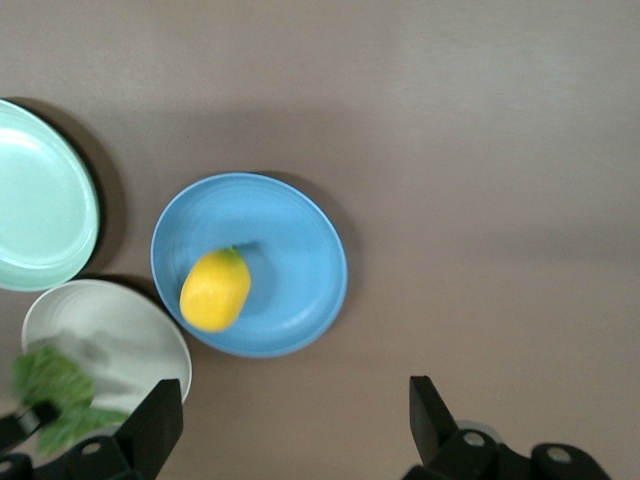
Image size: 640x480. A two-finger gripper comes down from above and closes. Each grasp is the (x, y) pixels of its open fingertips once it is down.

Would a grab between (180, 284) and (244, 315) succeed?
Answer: Yes

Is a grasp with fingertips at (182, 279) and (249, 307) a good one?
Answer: Yes

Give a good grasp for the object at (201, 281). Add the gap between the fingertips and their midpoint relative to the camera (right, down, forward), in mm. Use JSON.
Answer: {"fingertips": [[180, 273], [256, 298]], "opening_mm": 79, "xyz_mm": [-103, 44, 381]}

